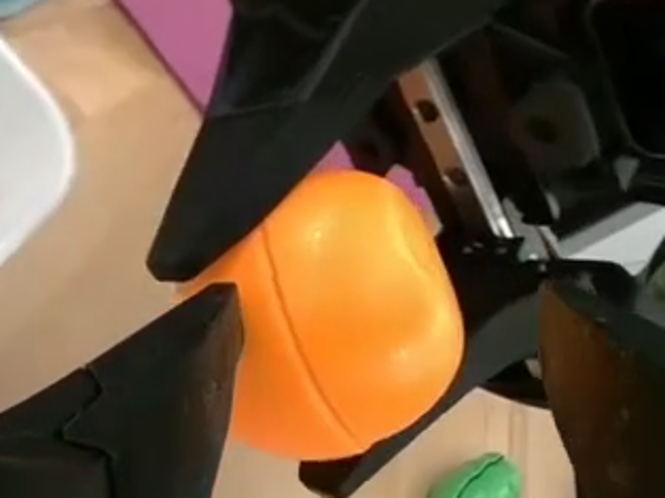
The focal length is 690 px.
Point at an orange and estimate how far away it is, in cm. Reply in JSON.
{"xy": [354, 335], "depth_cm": 11.4}
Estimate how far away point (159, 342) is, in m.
0.09
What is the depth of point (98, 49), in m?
0.34
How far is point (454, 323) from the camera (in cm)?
12.2
